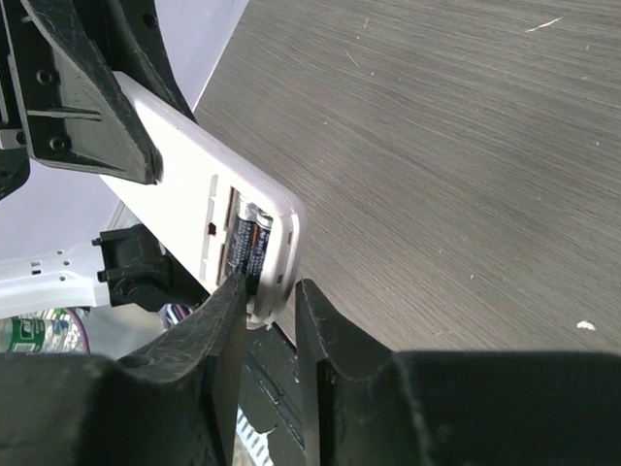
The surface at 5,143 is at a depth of 18.6 cm.
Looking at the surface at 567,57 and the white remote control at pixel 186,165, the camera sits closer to the white remote control at pixel 186,165.
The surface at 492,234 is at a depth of 35.3 cm.
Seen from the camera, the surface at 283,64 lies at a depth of 55.0 cm.
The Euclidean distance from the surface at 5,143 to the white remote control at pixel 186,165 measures 11.0 cm.
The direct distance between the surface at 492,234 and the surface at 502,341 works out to 8.5 cm.
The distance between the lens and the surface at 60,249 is 72.7 cm.
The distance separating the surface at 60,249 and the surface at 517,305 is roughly 73.0 cm.
